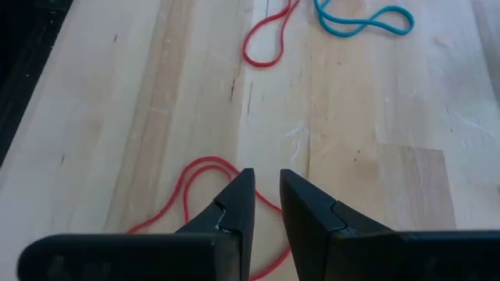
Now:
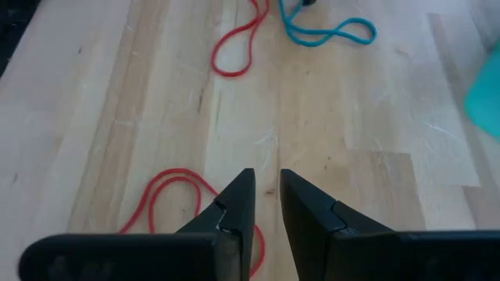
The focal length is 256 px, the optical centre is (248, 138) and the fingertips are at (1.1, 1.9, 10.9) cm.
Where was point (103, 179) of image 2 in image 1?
[141, 164]
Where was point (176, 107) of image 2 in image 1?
[208, 96]
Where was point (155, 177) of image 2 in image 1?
[190, 165]
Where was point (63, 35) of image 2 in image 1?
[99, 23]
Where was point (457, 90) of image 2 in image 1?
[499, 85]
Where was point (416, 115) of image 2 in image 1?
[452, 110]
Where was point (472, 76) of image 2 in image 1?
out of view
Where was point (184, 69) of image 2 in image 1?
[216, 58]
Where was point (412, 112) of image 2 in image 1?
[448, 108]
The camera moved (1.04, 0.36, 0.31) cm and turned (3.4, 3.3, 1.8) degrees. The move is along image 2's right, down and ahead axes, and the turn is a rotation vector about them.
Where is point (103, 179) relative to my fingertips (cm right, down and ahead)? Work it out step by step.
Same point in image 1: (141, 164)
Lens distortion: small
Without the rotation = (141, 164) rotated by (-3.4, -3.3, -1.8) degrees = (123, 184)
Parallax in x = 123 - 103 = 20 px
Pixels from centre = 123 - 248 = -125 px
Depth = (focal length * move right - pixels from centre * move ahead) / parallax = (256 * 1.04 - (-125) * 0.31) / 20 = (266.24 - (-38.75)) / 20 = 304.99 / 20 = 15.2 cm
Right of the camera = (x - centre x) * depth / focal length = (103 - 248) * 15.2 / 256 = -8.6 cm
Down from the camera = (y - centre y) * depth / focal length = (179 - 138) * 15.2 / 256 = 2.4 cm
Offset = (right, down, depth) - fingertips = (-8.6, 2.4, 15.2) - (1.1, 1.9, 10.9) = (-9.7, 0.5, 4.3) cm
If I closed now, would that point be between the fingertips? no
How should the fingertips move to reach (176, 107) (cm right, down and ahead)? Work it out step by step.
Same point in image 1: (208, 96)
Lens distortion: small
Without the rotation = (208, 96) rotated by (-3.4, -3.3, -1.8) degrees = (192, 113)
Parallax in x = 192 - 176 = 16 px
Pixels from centre = 192 - 248 = -56 px
Depth = (focal length * move right - pixels from centre * move ahead) / parallax = (256 * 1.04 - (-56) * 0.31) / 16 = (266.24 - (-17.36)) / 16 = 283.6 / 16 = 17.7 cm
Right of the camera = (x - centre x) * depth / focal length = (176 - 248) * 17.7 / 256 = -5.0 cm
Down from the camera = (y - centre y) * depth / focal length = (107 - 138) * 17.7 / 256 = -2.1 cm
Offset = (right, down, depth) - fingertips = (-5.0, -2.1, 17.7) - (1.1, 1.9, 10.9) = (-6.1, -4.0, 6.8) cm
If I closed now, would that point be between the fingertips? no
